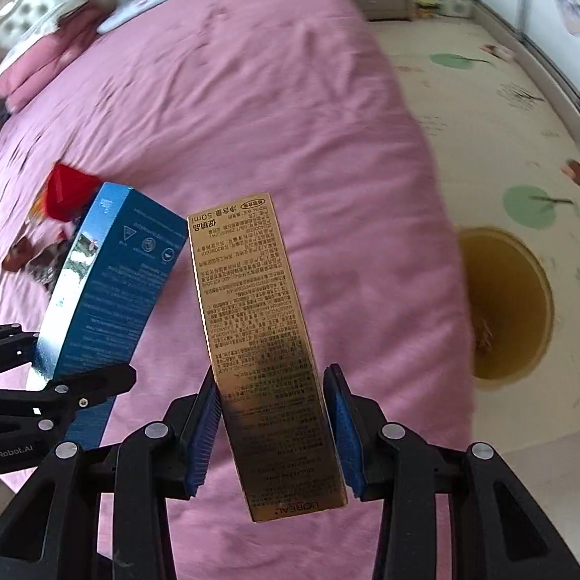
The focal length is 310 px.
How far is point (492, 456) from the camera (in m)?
0.060
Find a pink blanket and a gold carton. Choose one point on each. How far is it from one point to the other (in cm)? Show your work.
Pink blanket: pixel (256, 81), depth ≈ 38.4 cm
Gold carton: pixel (262, 358), depth ≈ 10.8 cm
Offset in the image plane ≈ 34.4 cm
Depth offset = 38.4 - 10.8 = 27.6 cm
Straight-line distance = √(offset in the image plane² + depth offset²) = √(34.4² + 27.6²) = 44.1 cm
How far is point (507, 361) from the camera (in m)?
0.485
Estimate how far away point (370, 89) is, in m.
0.329
